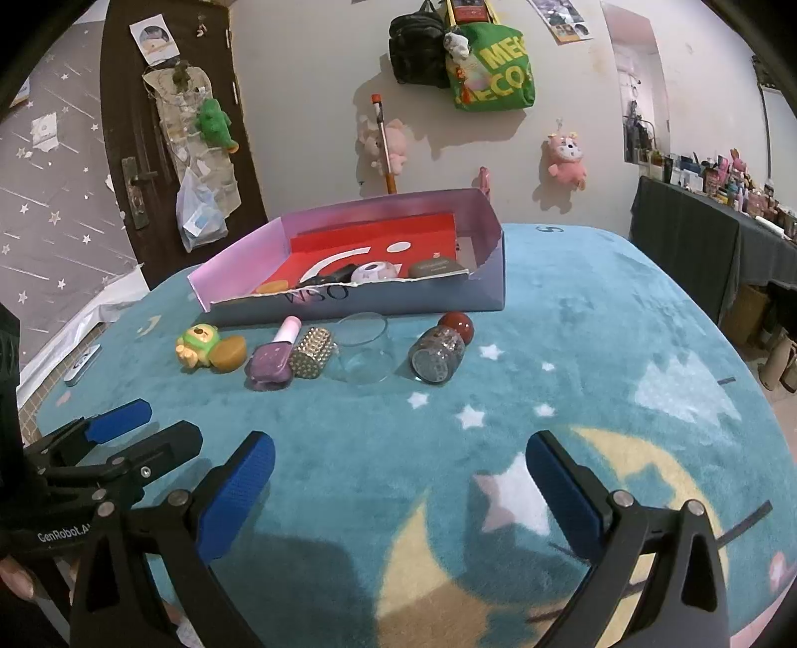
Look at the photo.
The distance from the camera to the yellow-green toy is 23cm.
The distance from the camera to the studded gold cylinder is 20cm.
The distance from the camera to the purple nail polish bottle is 21cm.
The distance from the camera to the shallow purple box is 23cm.
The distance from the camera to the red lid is 20cm.
